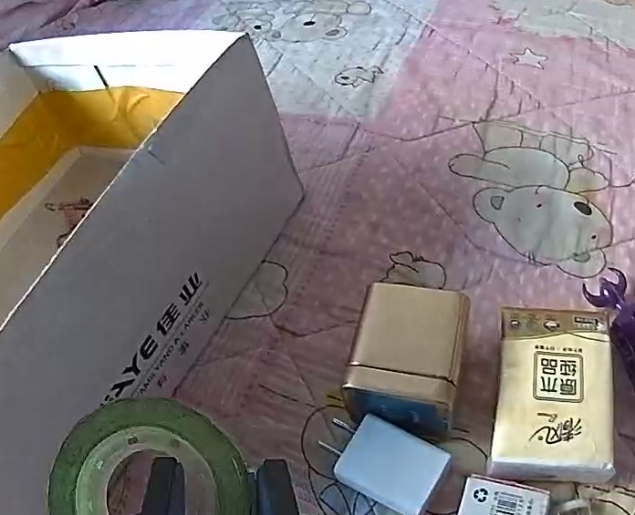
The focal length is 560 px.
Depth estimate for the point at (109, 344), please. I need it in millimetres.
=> approximately 218 mm
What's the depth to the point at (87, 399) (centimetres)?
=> approximately 21.1 cm
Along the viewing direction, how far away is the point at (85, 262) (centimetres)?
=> approximately 19.9 cm
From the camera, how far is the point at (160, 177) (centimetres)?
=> approximately 23.3 cm
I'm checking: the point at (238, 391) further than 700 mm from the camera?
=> no
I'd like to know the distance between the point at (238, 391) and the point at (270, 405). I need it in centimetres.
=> approximately 1.8 cm
